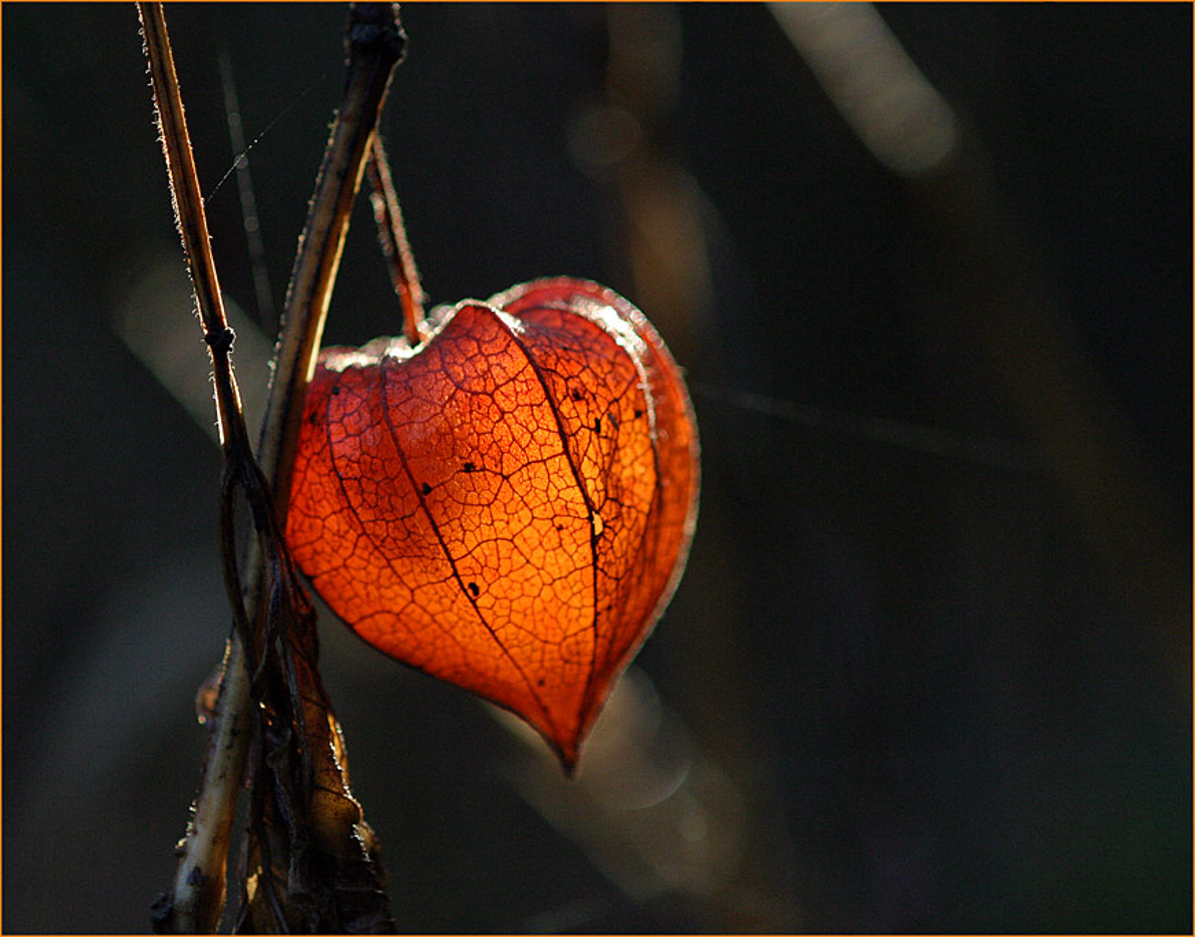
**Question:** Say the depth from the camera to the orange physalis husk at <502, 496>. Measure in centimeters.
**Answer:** About 14.4 centimetres

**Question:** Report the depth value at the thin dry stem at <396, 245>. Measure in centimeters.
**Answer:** About 15.5 centimetres

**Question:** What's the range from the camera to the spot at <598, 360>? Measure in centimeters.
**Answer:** About 15.4 centimetres

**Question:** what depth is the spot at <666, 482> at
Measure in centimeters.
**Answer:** About 16.4 centimetres

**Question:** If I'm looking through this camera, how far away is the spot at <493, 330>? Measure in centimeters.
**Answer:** About 15.1 centimetres

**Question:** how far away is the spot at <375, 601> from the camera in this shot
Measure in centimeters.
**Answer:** About 14.9 centimetres

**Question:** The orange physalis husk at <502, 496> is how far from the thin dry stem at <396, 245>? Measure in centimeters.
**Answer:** About 3.1 centimetres

